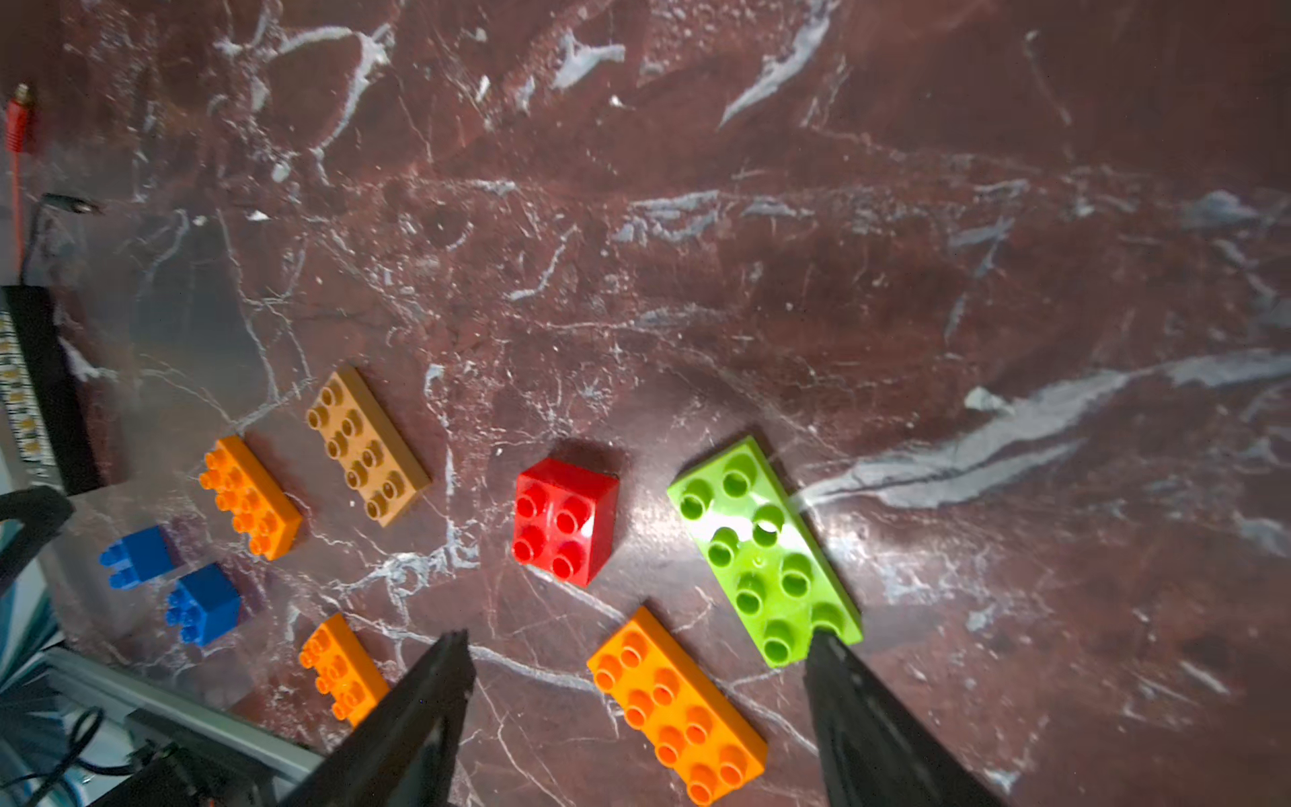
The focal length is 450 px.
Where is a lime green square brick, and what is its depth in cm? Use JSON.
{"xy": [777, 578], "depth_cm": 14.2}
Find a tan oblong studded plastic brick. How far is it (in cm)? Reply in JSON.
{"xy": [365, 444], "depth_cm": 20.4}
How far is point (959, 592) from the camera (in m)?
0.13
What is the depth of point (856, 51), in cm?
11.6
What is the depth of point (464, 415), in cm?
19.1
